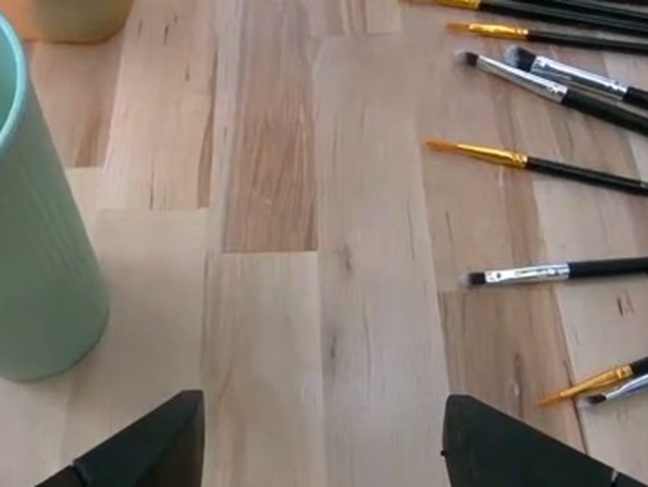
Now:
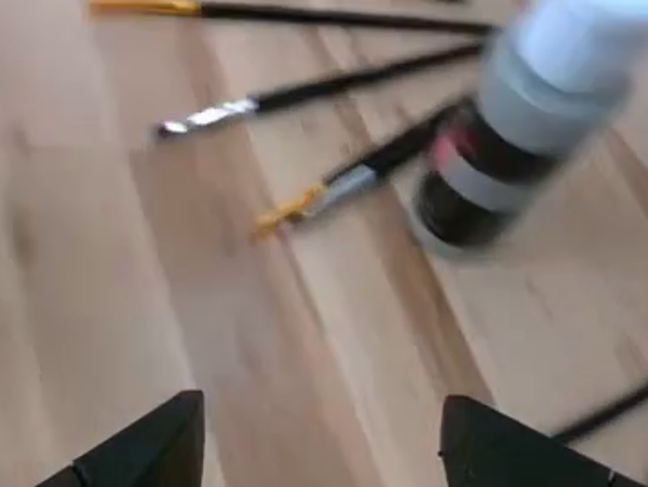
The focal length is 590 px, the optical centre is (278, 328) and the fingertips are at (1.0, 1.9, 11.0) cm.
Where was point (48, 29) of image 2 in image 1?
[384, 158]
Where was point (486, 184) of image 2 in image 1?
out of view
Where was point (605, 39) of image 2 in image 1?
out of view
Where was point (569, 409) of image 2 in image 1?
out of view
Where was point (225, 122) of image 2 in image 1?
[536, 281]
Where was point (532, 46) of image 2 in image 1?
out of view
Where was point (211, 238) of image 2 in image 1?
[504, 394]
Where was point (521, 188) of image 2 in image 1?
out of view
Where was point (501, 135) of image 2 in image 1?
out of view
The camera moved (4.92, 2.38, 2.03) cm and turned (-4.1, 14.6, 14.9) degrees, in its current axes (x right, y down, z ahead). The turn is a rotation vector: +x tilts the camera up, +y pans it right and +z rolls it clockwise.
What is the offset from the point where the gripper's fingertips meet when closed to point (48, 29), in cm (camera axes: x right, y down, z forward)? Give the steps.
In image 1: (384, 158)
Lens distortion: small
Without the rotation = (384, 158) rotated by (4.1, -14.6, -14.9) degrees = (181, 110)
Disparity in x = 181 − 48 = 133 px
Pixels from centre = 181 − 278 = -97 px
Depth = (focal length × move right − pixels from centre × move ahead) ÷ disparity = (590 × 4.92 − (-97) × 2.03) ÷ 133 = (2902.8 − (-196.91)) ÷ 133 = 3099.71 ÷ 133 = 23.3 cm
Right of the camera = (x − centre x) × depth ÷ focal length = (48 − 278) × 23.3 ÷ 590 = -9.1 cm
Down from the camera = (y − centre y) × depth ÷ focal length = (29 − 328) × 23.3 ÷ 590 = -11.8 cm
From the fingertips = (right, down, depth) − fingertips = (-9.1, -11.8, 23.3) − (1.0, 1.9, 11.0) = (-10.1, -13.7, 12.3) cm
Between the fingers? no
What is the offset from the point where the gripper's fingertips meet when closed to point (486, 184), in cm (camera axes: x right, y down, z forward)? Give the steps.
In image 1: out of view, so can't triangulate
Depth ≈ 16.4 cm
Right of the camera = (x − centre x) × depth ÷ focal length = (486 − 278) × 16.4 ÷ 590 = 5.8 cm
Down from the camera = (y − centre y) × depth ÷ focal length = (184 − 328) × 16.4 ÷ 590 = -4.0 cm
From the fingertips = (right, down, depth) − fingertips = (5.8, -4.0, 16.4) − (1.0, 1.9, 11.0) = (4.8, -5.9, 5.4) cm
Between the fingers? no
